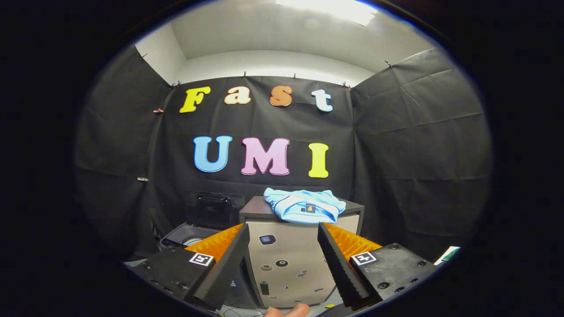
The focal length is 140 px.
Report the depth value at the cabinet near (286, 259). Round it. 37 centimetres.
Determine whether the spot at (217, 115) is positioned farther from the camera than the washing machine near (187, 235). Yes.
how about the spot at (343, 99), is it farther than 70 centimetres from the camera Yes.
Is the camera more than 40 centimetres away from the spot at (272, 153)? Yes.
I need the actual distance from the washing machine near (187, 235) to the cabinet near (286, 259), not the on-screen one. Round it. 52 centimetres.
